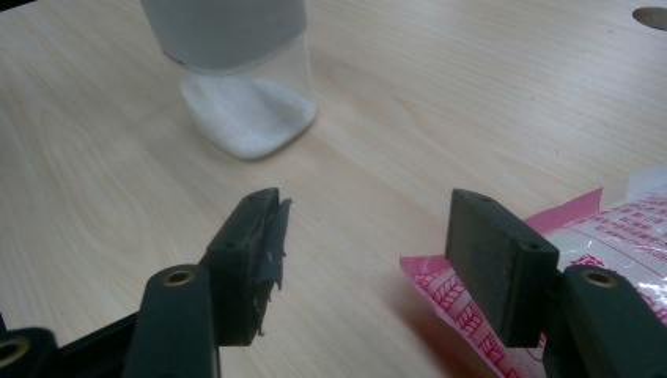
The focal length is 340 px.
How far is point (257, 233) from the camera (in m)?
0.078
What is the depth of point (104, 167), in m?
0.225
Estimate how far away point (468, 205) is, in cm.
9.2
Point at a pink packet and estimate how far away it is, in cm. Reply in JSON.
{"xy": [612, 238], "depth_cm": 12.8}
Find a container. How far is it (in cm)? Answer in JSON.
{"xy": [232, 41], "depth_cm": 15.8}
